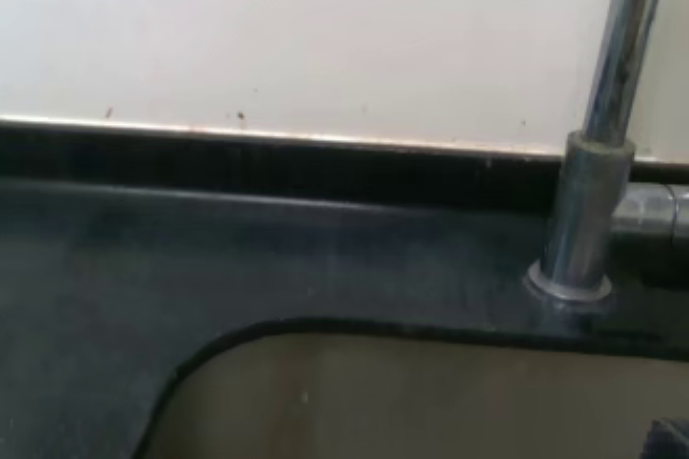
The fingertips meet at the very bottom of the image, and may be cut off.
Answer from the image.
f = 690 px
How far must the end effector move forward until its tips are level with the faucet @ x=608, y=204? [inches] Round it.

Around 10 in

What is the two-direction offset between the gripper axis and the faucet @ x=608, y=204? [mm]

160 mm to the right, 103 mm down

